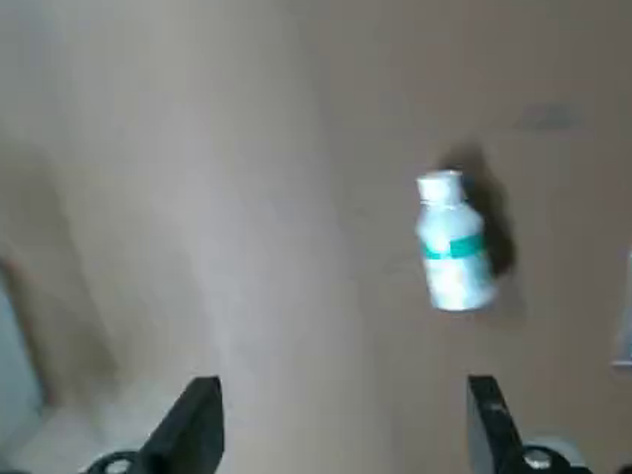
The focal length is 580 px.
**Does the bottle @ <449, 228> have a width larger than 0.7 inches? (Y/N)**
Y

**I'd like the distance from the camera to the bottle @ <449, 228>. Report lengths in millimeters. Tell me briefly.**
Relative to the camera, the bottle @ <449, 228> sits at a depth of 419 millimeters.

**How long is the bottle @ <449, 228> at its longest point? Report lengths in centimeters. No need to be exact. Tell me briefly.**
The physical length of the bottle @ <449, 228> comes to roughly 10 centimeters.

